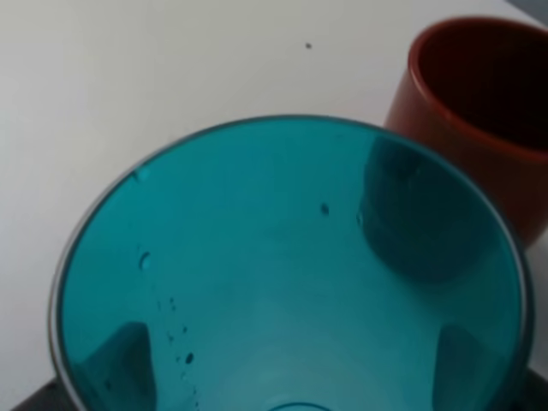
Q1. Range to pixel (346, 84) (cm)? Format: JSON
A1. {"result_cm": 32.4}

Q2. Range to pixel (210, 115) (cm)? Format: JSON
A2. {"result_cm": 29.2}

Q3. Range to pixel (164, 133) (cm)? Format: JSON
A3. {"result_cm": 28.0}

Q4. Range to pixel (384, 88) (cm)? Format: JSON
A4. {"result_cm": 32.6}

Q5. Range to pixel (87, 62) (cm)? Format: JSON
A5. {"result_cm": 30.3}

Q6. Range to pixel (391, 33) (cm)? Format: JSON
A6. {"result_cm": 36.4}

